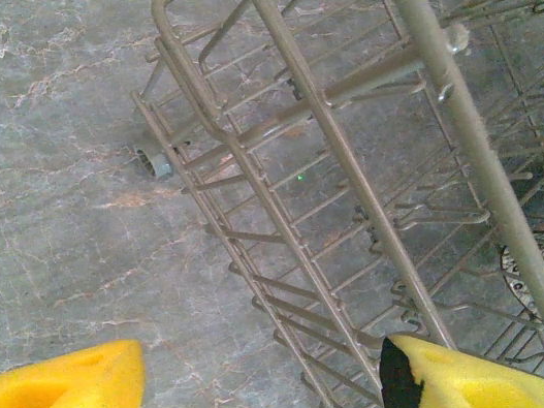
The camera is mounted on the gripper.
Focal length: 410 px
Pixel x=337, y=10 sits 13.9 in from the camera.
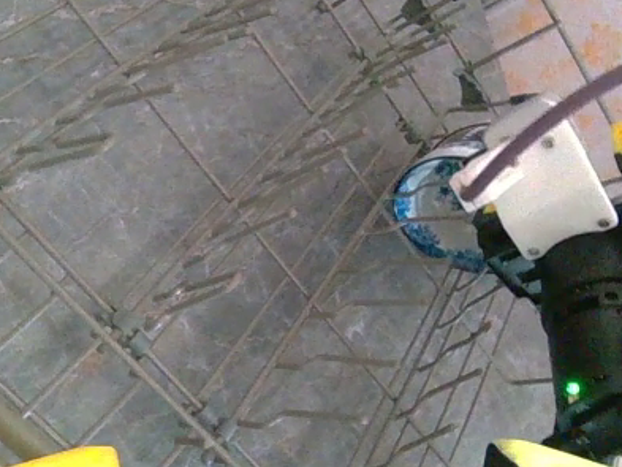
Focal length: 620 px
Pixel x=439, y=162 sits 19.0 in from the camera.
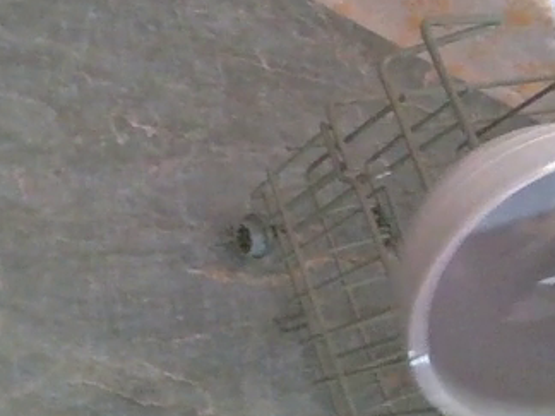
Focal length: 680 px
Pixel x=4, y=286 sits 17.1 in from the camera.
